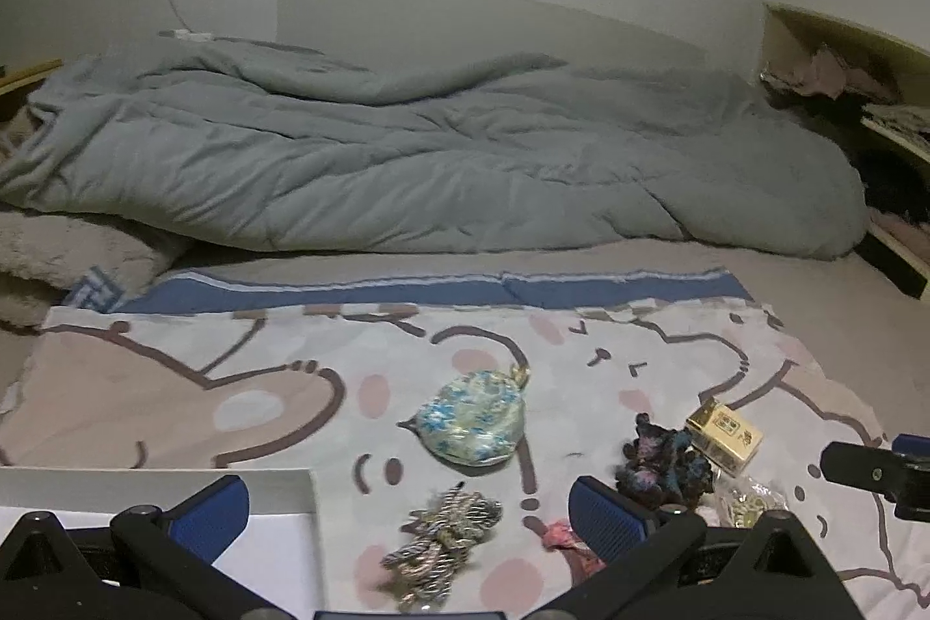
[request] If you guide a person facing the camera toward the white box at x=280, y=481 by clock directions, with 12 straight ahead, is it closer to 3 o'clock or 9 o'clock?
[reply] 3 o'clock
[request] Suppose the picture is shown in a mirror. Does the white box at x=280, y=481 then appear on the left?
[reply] no
